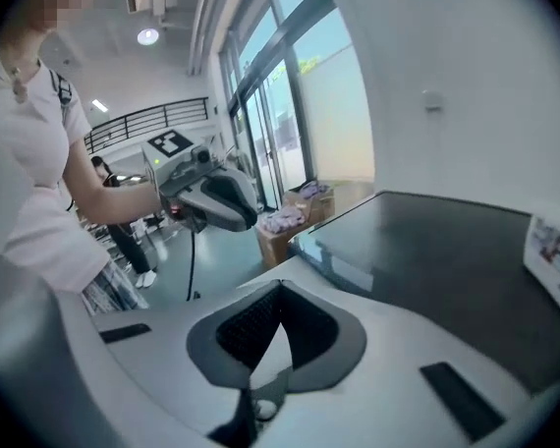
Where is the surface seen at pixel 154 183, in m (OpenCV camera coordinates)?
(-0.177, -0.054, 0.168)

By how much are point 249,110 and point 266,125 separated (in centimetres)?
94.6

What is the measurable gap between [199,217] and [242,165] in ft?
12.638

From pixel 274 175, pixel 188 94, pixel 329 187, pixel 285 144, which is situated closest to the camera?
pixel 329 187

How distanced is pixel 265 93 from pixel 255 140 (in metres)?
1.111

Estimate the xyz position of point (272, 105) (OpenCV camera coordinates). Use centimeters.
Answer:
(-13.0, -196.6, 204.0)

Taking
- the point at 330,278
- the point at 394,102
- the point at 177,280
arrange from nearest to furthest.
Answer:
the point at 330,278 < the point at 394,102 < the point at 177,280

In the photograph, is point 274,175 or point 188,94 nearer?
point 274,175

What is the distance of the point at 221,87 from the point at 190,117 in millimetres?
1389

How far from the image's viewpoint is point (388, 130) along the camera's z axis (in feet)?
2.147

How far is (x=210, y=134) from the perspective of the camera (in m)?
4.106

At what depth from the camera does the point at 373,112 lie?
67.3 centimetres

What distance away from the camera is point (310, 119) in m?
1.520

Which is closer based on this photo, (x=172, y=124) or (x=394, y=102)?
(x=394, y=102)

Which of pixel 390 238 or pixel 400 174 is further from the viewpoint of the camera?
pixel 400 174

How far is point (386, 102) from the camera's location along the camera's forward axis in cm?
57.7

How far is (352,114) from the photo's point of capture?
1.075 meters

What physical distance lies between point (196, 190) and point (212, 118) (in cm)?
538.4

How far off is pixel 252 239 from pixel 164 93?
5.308 meters

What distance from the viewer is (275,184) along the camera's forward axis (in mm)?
2974

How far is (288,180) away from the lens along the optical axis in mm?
2555

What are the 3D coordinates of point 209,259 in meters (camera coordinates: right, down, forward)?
(-0.934, 0.488, 1.869)

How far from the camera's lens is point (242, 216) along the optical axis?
16.5 cm
